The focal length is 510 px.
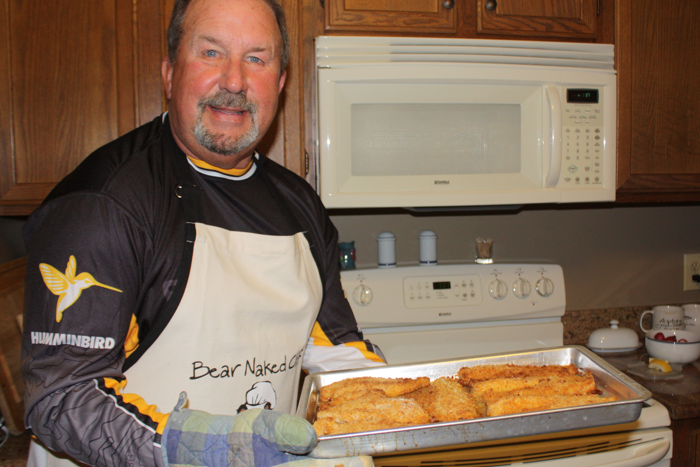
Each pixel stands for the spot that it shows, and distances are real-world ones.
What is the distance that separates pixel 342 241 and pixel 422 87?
0.74 meters

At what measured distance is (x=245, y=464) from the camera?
0.74 meters

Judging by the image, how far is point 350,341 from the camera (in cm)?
130

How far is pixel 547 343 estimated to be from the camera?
1876 mm

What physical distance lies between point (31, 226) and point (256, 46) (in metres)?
0.57

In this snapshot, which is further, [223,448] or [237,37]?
[237,37]

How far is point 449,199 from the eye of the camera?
1604 mm

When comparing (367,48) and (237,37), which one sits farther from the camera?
(367,48)

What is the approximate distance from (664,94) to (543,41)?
505 millimetres

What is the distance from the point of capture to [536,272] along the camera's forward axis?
1.86 m

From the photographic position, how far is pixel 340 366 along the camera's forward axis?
4.09 feet

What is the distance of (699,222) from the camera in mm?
2281

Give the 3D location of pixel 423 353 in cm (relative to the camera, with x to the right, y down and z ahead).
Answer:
(27, 43, 183)

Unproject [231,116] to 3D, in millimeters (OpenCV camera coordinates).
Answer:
(-252, -249, 1100)

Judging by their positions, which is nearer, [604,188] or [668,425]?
[668,425]

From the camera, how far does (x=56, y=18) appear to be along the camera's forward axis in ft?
5.10

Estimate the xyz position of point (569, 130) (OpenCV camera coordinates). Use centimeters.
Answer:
(71, -33, 163)

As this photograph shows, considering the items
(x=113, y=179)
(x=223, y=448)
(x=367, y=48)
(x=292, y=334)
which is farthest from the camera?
(x=367, y=48)

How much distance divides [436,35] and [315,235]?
0.81 meters

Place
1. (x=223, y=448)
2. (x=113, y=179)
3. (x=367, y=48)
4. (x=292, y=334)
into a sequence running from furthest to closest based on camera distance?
(x=367, y=48) → (x=292, y=334) → (x=113, y=179) → (x=223, y=448)

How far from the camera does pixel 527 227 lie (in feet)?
7.16

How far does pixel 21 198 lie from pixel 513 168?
1.53 meters

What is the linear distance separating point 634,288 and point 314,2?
1.82 metres
